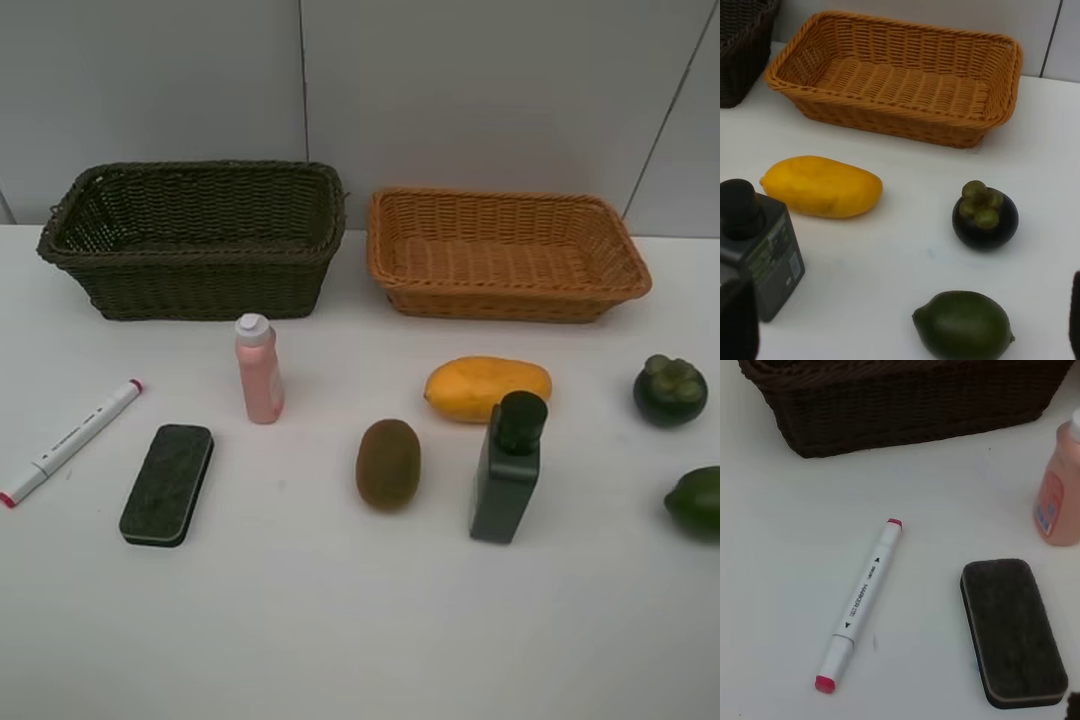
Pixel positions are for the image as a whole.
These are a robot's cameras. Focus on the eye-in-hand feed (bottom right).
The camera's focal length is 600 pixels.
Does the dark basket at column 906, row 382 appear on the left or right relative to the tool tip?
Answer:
right
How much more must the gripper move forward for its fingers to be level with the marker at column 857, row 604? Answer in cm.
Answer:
30.2 centimetres
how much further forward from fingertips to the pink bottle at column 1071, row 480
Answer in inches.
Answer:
12.6 inches
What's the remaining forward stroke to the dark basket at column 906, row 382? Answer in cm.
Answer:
41.0 centimetres
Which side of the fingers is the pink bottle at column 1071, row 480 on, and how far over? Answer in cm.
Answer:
15.4 centimetres right
